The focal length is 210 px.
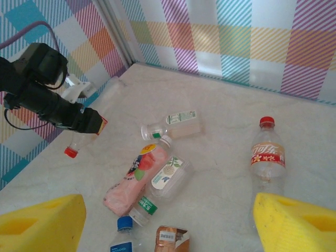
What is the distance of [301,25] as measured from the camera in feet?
1.39

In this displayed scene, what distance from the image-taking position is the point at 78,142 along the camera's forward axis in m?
0.51

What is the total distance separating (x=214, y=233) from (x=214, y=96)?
1.209 feet

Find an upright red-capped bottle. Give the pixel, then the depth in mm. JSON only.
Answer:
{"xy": [268, 154], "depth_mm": 388}

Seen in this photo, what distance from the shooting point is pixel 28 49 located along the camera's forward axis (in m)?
0.40

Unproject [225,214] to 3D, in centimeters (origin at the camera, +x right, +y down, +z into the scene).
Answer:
(11.7, 17.1, 40.2)

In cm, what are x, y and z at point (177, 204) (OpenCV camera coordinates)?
(2.6, 16.6, 44.0)

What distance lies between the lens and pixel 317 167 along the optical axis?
407 millimetres

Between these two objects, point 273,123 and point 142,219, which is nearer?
point 142,219

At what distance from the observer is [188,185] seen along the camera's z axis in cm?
46.0

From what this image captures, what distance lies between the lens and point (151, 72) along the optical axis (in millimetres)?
779

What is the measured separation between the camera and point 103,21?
75.8 centimetres

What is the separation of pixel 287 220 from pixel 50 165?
2.226ft

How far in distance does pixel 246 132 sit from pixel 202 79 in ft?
0.84

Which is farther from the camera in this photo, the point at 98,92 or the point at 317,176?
the point at 98,92

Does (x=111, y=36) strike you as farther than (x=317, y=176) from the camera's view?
Yes

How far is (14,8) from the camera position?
0.55 metres

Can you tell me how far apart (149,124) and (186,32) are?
29.6 centimetres
